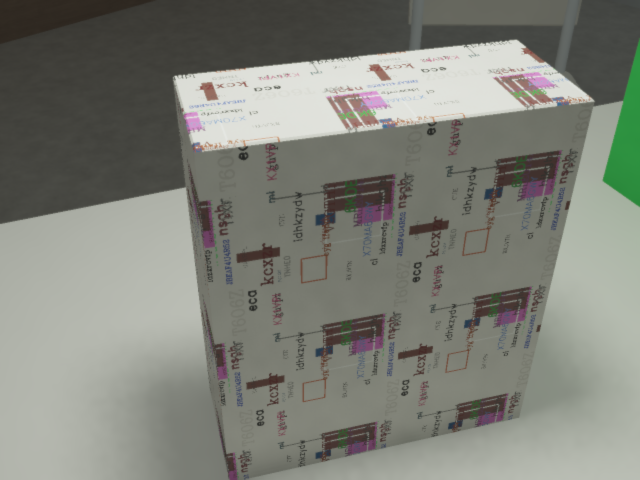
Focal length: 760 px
camera-to-box at (374,243) distance (centimetres):
30.6
depth of the surface at (603,129) (centimetres):
66.9
distance the surface at (391,260) to the box at (374,243) (centimetres):
1.3
the surface at (341,264) camera distance (centimetres):
30.8
closer: the surface at (347,148) or the surface at (85,57):
surface at (347,148)
